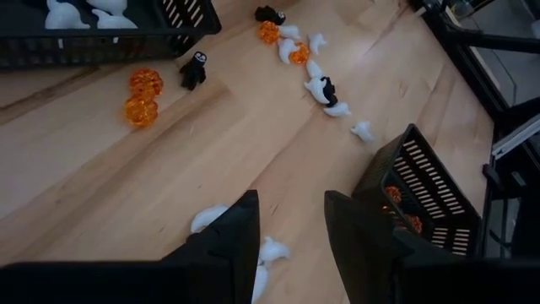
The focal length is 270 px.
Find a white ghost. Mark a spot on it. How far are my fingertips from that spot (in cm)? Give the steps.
Where the fingertips would meet: pixel (297, 202), depth ~ 11.0 cm
White ghost: pixel (207, 214), depth ~ 20.2 cm
Forward = object depth - fingertip depth = 20.2 - 11.0 = 9.2 cm
Right of the fingertips ~ -5.8 cm
Down from the fingertips ~ 2.5 cm
Straight-line distance = sqrt(forward**2 + right**2 + down**2) = sqrt(9.2**2 + (-5.8)**2 + 2.5**2) = 11.2 cm
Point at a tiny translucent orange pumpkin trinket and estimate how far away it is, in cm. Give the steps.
Pixel: (268, 30)
Opposite edges: (268, 21), (268, 43)
Size in pixels = 43 - 21 = 22 px
Physical size ~ 2.5 cm
Depth = focal length * physical size / size in pixels = 270 * 2.5 / 22 = 30.7 cm
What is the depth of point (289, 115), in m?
0.285
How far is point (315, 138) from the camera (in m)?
0.295
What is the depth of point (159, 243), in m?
0.186
